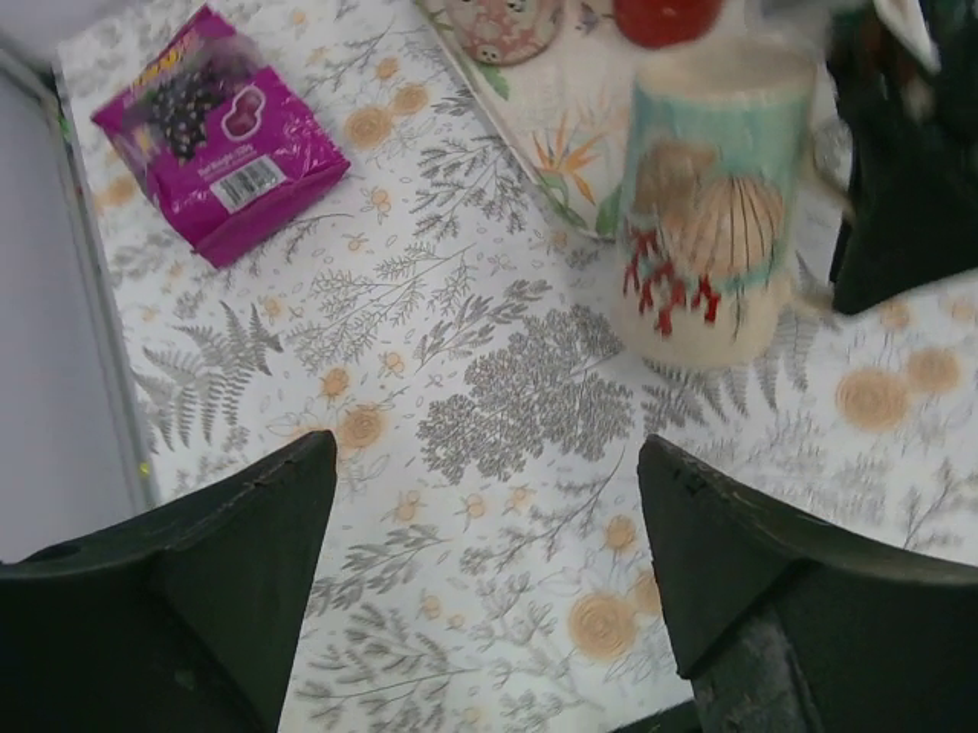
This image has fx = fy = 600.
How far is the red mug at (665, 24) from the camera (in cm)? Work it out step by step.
True span ≈ 6.7 cm
Edge pixels: (618, 24), (712, 24)
Span in pixels = 712 - 618 = 94 px
Distance from the camera = focal length * true span / span in pixels = 600 * 6.7 / 94 = 42.8 cm
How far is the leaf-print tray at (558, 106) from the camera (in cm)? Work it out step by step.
True span ≈ 11.9 cm
Edge pixels: (498, 128), (628, 39)
Span in pixels = sqrt((628 - 498)^2 + (128 - 39)^2) = 158 px
Distance from the camera = focal length * true span / span in pixels = 600 * 11.9 / 158 = 45.2 cm
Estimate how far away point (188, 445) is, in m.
0.438
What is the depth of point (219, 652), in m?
0.087
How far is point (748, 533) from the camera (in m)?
0.087
